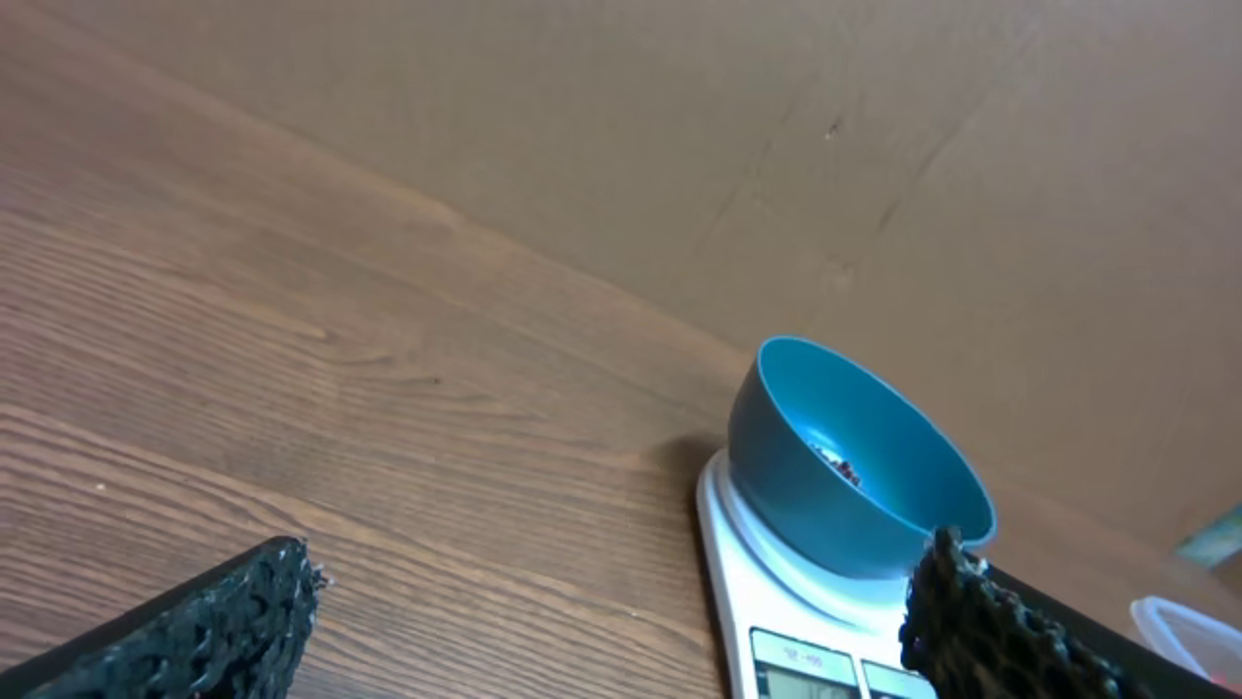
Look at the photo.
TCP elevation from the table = 17.1 cm
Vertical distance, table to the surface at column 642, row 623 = 0.0 cm
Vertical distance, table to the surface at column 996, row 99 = 31.4 cm
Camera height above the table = 24.0 cm
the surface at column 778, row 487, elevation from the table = 6.8 cm
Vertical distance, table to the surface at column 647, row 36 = 21.0 cm
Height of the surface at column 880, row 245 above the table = 15.6 cm
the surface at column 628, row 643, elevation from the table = 0.0 cm
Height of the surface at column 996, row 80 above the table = 32.6 cm
